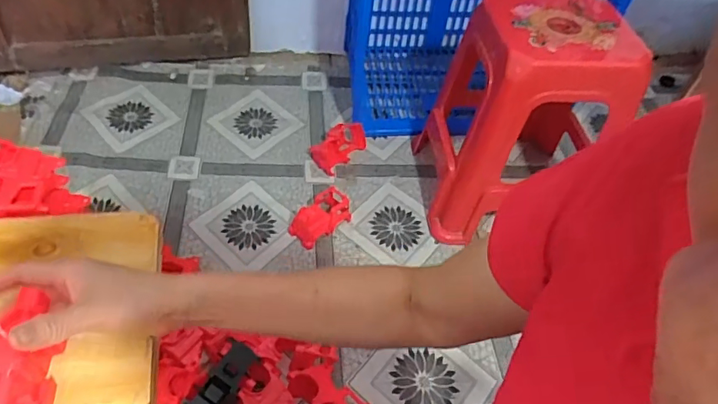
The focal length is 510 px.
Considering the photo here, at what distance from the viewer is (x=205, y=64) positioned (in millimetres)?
1636

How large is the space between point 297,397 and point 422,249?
48.0 centimetres

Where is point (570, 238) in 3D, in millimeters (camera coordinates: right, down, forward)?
(109, 19, 271)

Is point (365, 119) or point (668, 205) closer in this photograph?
point (668, 205)

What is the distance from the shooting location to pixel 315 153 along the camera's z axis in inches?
54.18

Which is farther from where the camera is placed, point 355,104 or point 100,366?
point 355,104

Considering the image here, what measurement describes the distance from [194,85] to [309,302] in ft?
4.376

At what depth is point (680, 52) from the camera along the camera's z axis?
193.9cm

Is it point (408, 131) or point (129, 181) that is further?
point (408, 131)

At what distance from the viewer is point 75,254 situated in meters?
0.479

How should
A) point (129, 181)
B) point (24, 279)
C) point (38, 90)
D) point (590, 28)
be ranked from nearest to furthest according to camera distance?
point (24, 279), point (590, 28), point (129, 181), point (38, 90)

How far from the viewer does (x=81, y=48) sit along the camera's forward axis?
1.482 meters

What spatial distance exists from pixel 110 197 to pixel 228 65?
2.103ft

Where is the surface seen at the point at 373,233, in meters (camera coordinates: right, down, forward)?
(0.034, 0.080, 1.274)

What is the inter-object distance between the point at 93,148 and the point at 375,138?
78.6 cm

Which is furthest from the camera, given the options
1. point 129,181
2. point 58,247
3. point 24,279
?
point 129,181

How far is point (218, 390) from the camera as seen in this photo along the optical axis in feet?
2.819

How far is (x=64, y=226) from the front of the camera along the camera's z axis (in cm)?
49.6

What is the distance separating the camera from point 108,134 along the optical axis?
4.544ft

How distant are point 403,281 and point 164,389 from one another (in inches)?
24.77

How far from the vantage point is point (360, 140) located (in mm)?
1469

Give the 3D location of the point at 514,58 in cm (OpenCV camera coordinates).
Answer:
(28.8, -26.9, 98.5)

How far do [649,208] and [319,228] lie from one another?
0.996 metres
